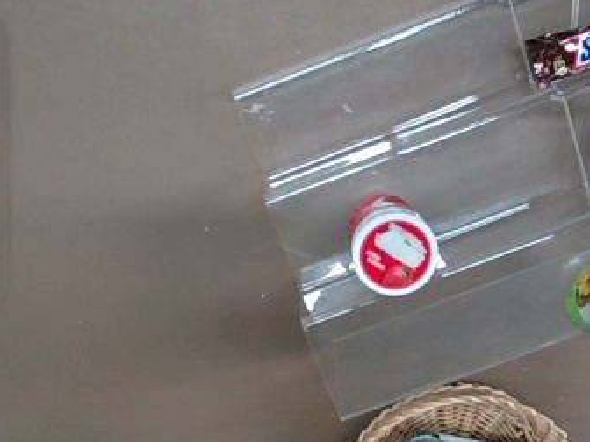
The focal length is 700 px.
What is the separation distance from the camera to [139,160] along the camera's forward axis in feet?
1.886

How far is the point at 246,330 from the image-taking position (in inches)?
23.65

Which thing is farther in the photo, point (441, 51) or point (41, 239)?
point (41, 239)

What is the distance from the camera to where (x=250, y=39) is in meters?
0.547

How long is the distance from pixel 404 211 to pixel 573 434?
33.1 centimetres

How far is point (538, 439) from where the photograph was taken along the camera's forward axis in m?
0.576

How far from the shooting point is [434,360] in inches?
19.35

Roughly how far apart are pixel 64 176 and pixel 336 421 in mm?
312

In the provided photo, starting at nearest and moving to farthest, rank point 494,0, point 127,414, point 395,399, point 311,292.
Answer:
point 395,399 < point 494,0 < point 311,292 < point 127,414

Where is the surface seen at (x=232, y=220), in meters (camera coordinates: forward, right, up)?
(0.581, -0.051, 0.000)

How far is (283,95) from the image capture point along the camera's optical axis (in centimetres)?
55.2

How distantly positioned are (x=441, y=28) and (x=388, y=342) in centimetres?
24.4

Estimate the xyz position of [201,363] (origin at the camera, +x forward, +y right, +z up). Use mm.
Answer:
(609, -81, -125)

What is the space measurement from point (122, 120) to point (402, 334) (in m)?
0.278

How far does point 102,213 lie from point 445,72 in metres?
0.299

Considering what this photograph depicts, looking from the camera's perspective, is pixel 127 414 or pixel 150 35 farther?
pixel 127 414

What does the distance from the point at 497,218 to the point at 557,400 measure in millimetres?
179

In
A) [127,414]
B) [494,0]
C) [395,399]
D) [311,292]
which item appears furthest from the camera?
[127,414]

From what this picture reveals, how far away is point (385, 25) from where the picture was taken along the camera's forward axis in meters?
0.538

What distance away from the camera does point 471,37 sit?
537mm

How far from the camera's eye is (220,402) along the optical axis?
61.5 centimetres

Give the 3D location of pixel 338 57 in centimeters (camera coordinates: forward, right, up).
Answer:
(54.4, 3.4, 12.7)
